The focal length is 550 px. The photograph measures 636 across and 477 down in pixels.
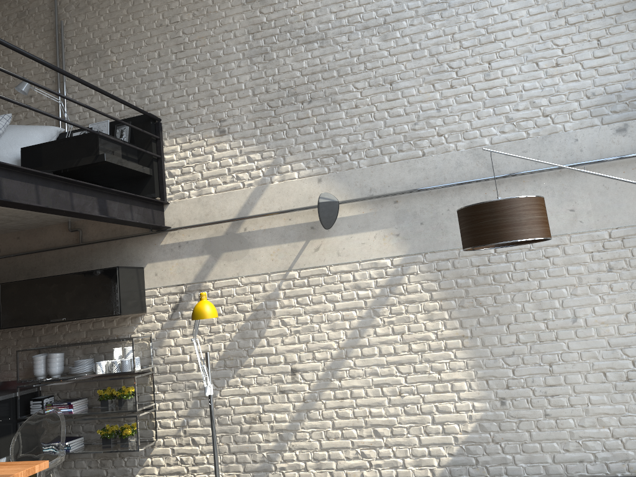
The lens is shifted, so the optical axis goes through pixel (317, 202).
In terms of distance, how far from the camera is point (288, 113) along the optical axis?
4.95 metres

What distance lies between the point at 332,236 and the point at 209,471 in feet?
7.47

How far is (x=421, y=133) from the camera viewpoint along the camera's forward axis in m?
4.58

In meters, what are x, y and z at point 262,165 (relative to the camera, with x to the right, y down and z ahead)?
(-0.50, -0.34, 4.95)

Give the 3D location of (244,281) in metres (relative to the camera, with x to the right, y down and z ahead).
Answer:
(-0.65, 0.70, 4.85)

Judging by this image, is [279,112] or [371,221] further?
[279,112]

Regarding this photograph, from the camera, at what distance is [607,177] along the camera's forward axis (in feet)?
12.0

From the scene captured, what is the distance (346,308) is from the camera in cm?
456

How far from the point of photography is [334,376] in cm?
452

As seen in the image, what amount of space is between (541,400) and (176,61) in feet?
14.3

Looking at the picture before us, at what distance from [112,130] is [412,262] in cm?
313

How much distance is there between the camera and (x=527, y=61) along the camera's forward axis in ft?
14.5

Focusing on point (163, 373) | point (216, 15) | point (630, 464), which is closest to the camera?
point (630, 464)

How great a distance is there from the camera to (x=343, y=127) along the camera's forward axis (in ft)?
15.7

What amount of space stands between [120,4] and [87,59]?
66cm

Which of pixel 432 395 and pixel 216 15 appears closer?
pixel 432 395

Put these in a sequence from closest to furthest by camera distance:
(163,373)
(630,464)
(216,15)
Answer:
1. (630,464)
2. (163,373)
3. (216,15)

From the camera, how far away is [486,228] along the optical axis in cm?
340

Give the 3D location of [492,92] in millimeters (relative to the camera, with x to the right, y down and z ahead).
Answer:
(1418, -891, 4458)

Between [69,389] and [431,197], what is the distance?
3.81 m

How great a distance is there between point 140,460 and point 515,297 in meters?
3.54

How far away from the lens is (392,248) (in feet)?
14.8

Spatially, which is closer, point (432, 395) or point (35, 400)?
point (432, 395)
